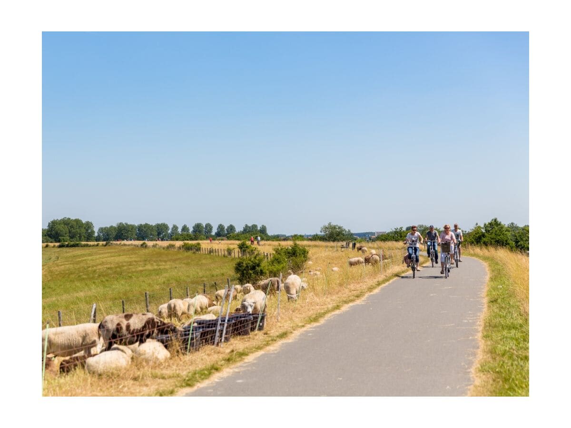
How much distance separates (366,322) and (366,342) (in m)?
2.31

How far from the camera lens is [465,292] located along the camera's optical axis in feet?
57.8

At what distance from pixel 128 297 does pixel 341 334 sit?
110 feet

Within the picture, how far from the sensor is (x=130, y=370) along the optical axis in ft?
28.4

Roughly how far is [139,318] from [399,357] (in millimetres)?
4997

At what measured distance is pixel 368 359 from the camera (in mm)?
9258

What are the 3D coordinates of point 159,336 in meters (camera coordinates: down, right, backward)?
(2.26, -2.33, -10.05)

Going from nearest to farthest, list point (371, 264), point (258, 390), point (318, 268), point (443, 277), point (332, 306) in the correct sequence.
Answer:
point (258, 390), point (332, 306), point (443, 277), point (371, 264), point (318, 268)

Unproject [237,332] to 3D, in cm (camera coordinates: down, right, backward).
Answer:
(254, -103, -1168)

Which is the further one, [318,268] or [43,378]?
[318,268]

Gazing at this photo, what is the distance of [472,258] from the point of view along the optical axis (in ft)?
123

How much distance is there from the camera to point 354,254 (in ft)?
180

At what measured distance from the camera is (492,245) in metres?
47.1

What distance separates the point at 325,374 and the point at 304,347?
2048 millimetres

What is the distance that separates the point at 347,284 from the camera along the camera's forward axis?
20.7 metres

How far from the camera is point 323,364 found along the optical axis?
29.5ft

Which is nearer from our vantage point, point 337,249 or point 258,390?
point 258,390

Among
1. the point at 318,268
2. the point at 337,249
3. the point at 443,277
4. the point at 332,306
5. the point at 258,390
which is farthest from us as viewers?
the point at 337,249

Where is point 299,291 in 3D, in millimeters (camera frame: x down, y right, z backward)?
(2518, 457, -17734)

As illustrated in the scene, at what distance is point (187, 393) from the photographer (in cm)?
762

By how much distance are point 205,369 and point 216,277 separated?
41.1 meters

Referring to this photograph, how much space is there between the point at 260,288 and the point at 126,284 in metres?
29.2

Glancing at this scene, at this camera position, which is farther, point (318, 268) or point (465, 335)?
point (318, 268)
